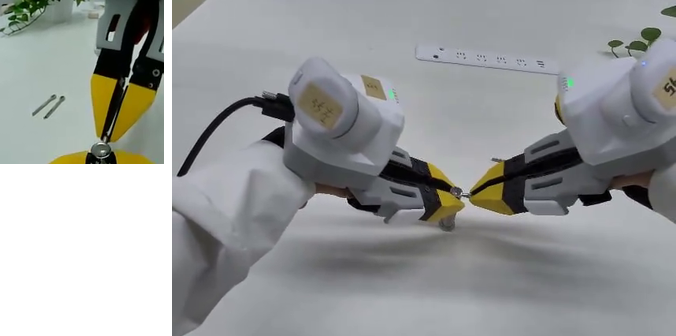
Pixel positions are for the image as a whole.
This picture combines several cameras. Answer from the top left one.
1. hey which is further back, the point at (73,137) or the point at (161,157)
The point at (73,137).
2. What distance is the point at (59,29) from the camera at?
Roughly 63.9 centimeters.
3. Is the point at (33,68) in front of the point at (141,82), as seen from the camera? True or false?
False.
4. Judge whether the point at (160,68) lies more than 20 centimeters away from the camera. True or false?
False.
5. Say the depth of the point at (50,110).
Roughly 24.1 centimeters.
